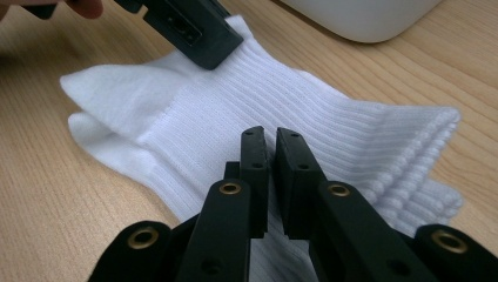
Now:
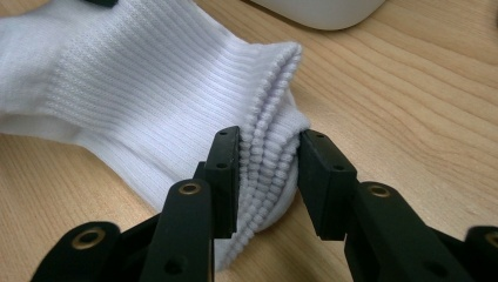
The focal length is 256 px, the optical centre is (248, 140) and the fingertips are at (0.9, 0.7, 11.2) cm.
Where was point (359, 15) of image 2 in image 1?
[392, 32]
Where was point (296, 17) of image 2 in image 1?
[329, 25]
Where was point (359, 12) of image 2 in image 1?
[392, 29]
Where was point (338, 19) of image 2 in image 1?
[372, 32]
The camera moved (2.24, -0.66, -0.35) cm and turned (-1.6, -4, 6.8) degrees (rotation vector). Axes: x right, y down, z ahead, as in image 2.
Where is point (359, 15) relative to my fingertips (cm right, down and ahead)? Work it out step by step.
Same point in image 1: (392, 32)
Lens distortion: small
With the camera's turn undone = (392, 32) rotated by (1.6, 4, -6.8) degrees = (403, 0)
Shift in x = 403 - 359 = 44 px
Pixels from centre = 403 - 248 = 155 px
Depth = (focal length · move right - pixels from centre · move ahead) / shift = (256 · 2.24 - 155 · (-0.35)) / 44 = (573.44 - (-54.25)) / 44 = 627.69 / 44 = 14.3 cm
Right of the camera = (x - centre x) · depth / focal length = (359 - 248) · 14.3 / 256 = 6.2 cm
Down from the camera = (y - centre y) · depth / focal length = (15 - 140) · 14.3 / 256 = -7.0 cm
Offset = (right, down, depth) - fingertips = (6.2, -7.0, 14.3) - (0.9, 0.7, 11.2) = (5.3, -7.7, 3.1) cm
Is that point where the fingertips would close? no
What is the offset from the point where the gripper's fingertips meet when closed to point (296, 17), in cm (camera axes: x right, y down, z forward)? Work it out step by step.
Same point in image 1: (329, 25)
Lens distortion: small
With the camera's turn undone = (329, 25) rotated by (1.6, 4, -6.8) degrees = (335, 3)
Shift in x = 335 - 296 = 39 px
Pixels from centre = 335 - 248 = 87 px
Depth = (focal length · move right - pixels from centre · move ahead) / shift = (256 · 2.24 - 87 · (-0.35)) / 39 = (573.44 - (-30.45)) / 39 = 603.89 / 39 = 15.5 cm
Right of the camera = (x - centre x) · depth / focal length = (296 - 248) · 15.5 / 256 = 2.9 cm
Down from the camera = (y - centre y) · depth / focal length = (17 - 140) · 15.5 / 256 = -7.4 cm
Offset = (right, down, depth) - fingertips = (2.9, -7.4, 15.5) - (0.9, 0.7, 11.2) = (2.0, -8.1, 4.3) cm
Is that point where the fingertips would close? no
